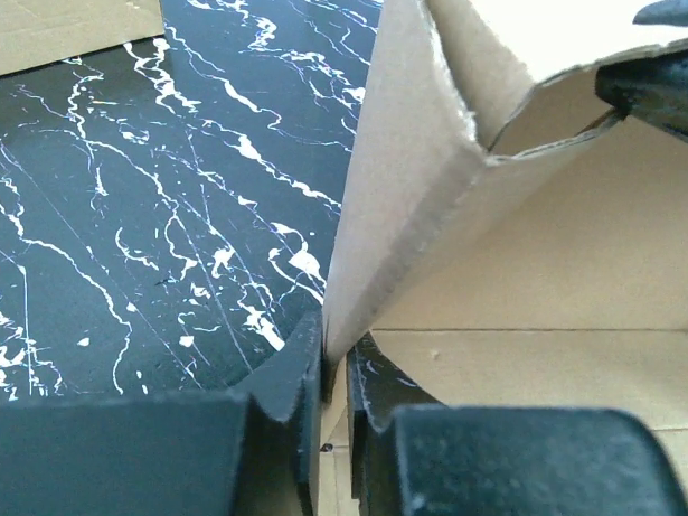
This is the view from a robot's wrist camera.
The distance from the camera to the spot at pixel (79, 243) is 24.8 cm.
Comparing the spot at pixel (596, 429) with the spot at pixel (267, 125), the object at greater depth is the spot at pixel (267, 125).
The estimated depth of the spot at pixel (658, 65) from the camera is 6.6 cm.
